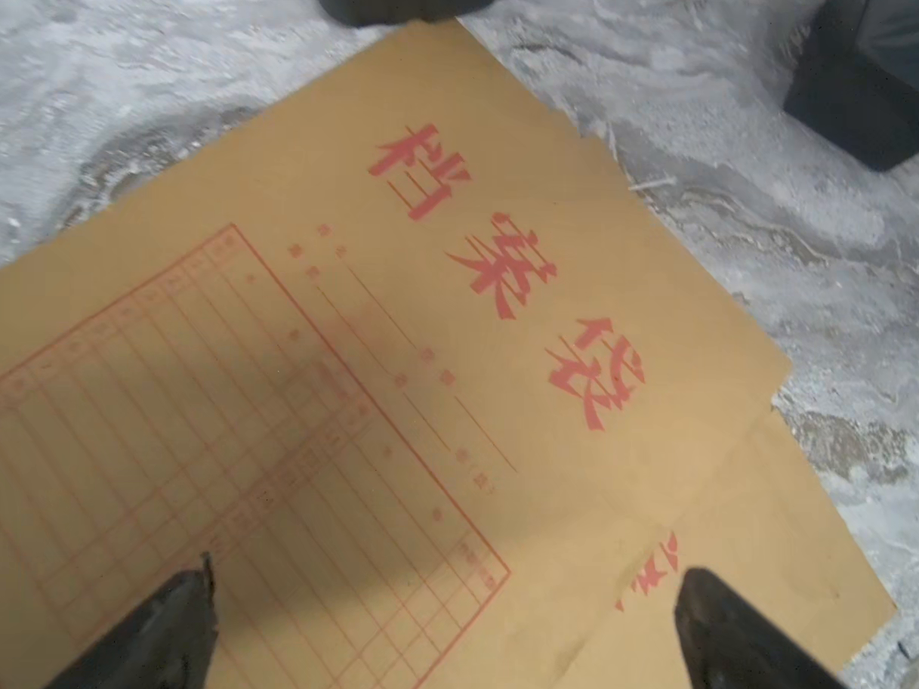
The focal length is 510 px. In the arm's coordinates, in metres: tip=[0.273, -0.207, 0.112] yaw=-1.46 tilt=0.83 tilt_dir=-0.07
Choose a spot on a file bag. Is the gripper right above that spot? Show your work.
File bag: pixel (281, 356)
Spot straight below the gripper: (393, 554)
Offset right in the picture ≈ -0.047 m
Offset up in the picture ≈ 0.069 m
Picture right, in the arm's axes = (cos(yaw), sin(yaw)) = (cos(-1.46), sin(-1.46)) = (0.111, -0.994)
Picture up, in the arm's axes = (-sin(yaw), cos(yaw)) = (0.994, 0.111)
Move = offset right · picture right + offset up · picture up = -0.047 · (0.111, -0.994) + 0.069 · (0.994, 0.111) = (0.063, 0.054) m
Goal = tip + move = (0.273, -0.207) + (0.063, 0.054) = (0.336, -0.153) m
Length of the move = √(0.063² + 0.054²) = 0.083 m
Lined up (within 0.02 m)? 0.083 ≥ 0.02, so no
